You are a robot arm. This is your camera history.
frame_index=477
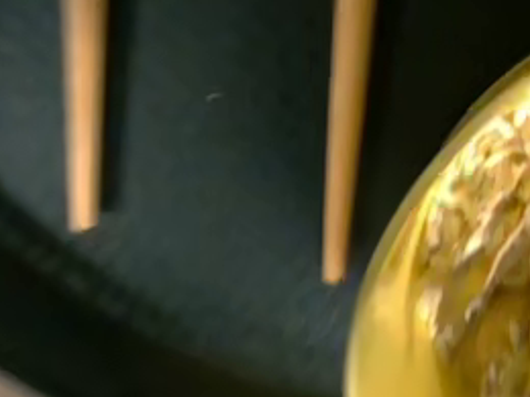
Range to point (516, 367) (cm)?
I'd say 11.3 cm.
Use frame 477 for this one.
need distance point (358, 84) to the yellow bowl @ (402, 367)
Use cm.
About 5.2 cm apart.
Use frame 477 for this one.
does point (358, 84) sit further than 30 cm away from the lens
no
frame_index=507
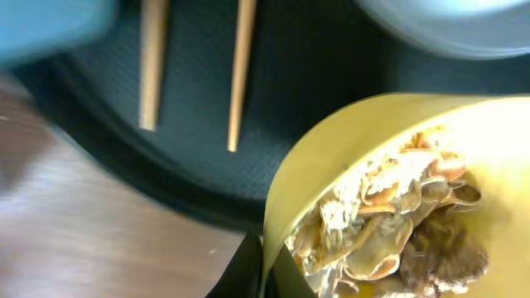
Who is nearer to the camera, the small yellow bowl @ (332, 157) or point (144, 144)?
The small yellow bowl @ (332, 157) is nearer.
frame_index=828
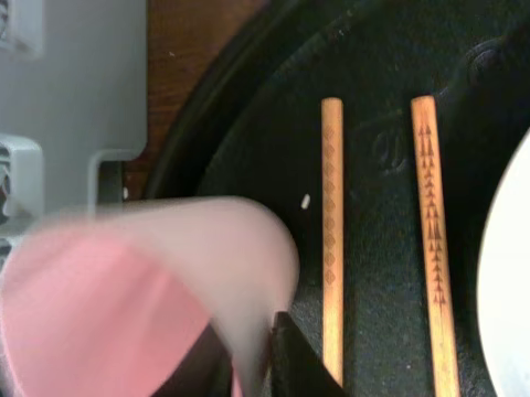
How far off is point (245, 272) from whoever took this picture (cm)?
Around 10.0 cm.
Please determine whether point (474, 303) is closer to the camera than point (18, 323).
no
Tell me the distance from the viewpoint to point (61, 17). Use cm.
Somewhere near 15.5 cm.
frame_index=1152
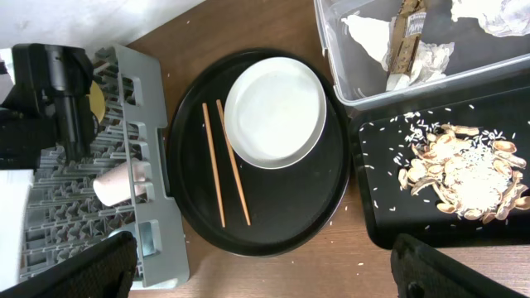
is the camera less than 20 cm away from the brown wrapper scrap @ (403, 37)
no
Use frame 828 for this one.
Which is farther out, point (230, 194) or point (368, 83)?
Point (230, 194) lies farther out.
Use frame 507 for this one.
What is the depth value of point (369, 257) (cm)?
Approximately 11.4 cm.
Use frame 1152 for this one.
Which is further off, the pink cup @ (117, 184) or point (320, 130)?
It would be the pink cup @ (117, 184).
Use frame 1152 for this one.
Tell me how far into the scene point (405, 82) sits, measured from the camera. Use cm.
The camera is 33.5 cm from point (405, 82).
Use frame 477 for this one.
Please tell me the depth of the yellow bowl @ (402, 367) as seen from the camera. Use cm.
11.3 cm from the camera.
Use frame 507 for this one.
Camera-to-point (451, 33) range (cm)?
Approximately 14.1 cm.
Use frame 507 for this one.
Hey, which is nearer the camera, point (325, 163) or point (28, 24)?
I'd say point (325, 163).
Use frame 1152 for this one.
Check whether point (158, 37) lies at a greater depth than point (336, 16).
yes
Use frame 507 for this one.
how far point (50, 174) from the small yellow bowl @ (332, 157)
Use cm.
They're about 20.7 cm apart.
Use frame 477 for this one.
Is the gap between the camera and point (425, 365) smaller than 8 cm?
no
